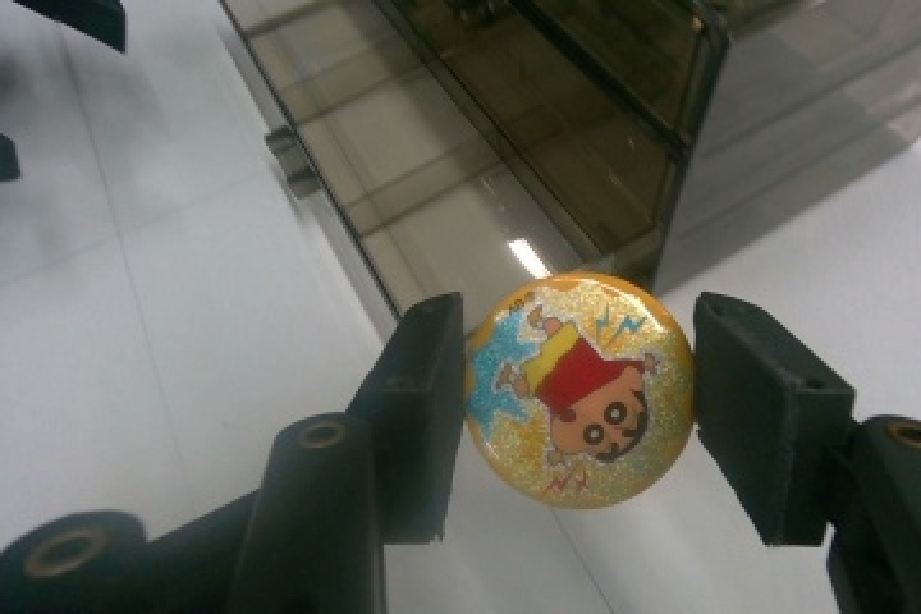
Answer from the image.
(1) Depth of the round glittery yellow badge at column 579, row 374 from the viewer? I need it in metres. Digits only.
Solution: 0.086
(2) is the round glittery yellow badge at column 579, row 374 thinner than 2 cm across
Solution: No
